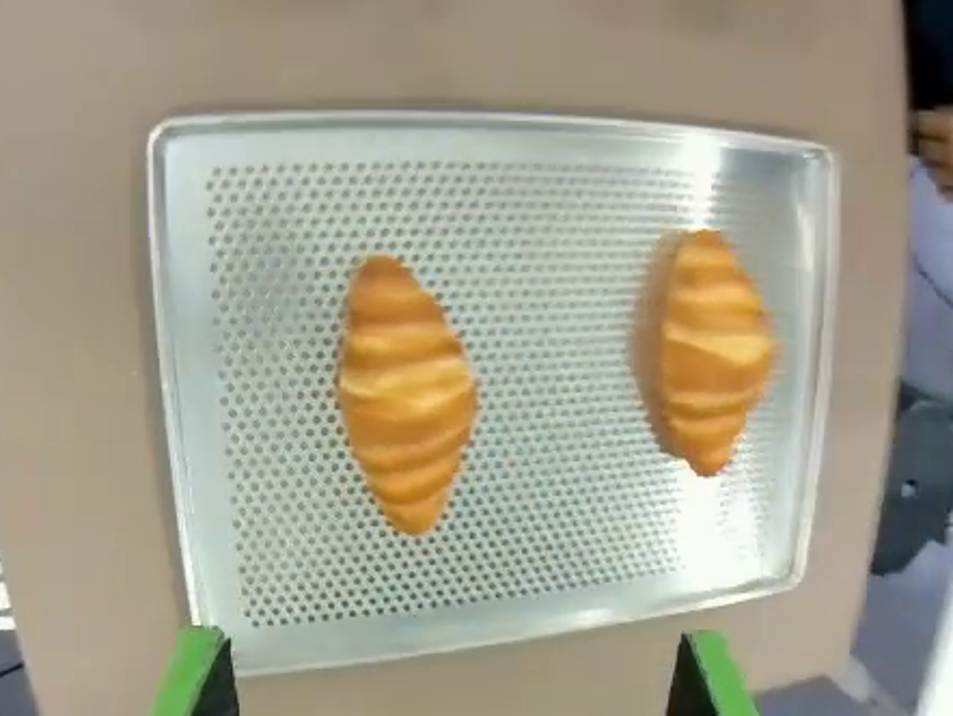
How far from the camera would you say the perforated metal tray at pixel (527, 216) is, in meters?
Approx. 0.412 m
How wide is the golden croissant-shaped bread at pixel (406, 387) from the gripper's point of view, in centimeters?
Approx. 6.7 cm
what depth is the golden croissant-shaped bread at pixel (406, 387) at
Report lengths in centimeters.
Approx. 37.2 cm
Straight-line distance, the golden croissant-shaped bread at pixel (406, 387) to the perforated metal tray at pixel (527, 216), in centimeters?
Approx. 12.0 cm
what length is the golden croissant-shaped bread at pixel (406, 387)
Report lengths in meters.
Approx. 0.137 m
